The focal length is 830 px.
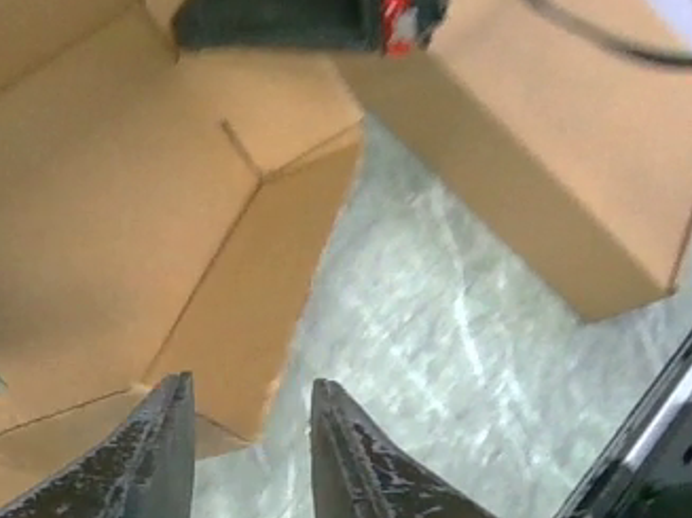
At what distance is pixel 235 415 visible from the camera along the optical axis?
197 millimetres

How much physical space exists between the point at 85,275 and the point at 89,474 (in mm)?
153

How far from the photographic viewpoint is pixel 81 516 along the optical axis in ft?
0.266

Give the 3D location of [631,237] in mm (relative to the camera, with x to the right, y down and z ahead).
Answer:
(149, -11, 452)

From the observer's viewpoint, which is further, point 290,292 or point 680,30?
point 680,30

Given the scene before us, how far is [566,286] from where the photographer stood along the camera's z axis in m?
0.487

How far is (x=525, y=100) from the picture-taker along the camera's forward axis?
441mm

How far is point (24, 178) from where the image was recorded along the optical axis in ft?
0.775

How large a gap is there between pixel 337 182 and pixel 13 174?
0.112 m

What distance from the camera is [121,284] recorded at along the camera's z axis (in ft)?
0.818

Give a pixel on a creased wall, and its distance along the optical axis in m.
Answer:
(284,246), 0.273 m

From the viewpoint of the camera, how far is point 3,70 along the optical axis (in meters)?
0.226

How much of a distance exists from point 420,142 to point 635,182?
4.72 inches

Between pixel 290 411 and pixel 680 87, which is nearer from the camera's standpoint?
pixel 290 411

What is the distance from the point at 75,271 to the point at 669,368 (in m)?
0.413

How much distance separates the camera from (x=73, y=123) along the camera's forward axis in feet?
0.860

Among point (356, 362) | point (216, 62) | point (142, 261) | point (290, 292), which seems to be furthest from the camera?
point (356, 362)

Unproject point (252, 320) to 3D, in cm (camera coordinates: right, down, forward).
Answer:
(-2.7, 1.8, 23.6)
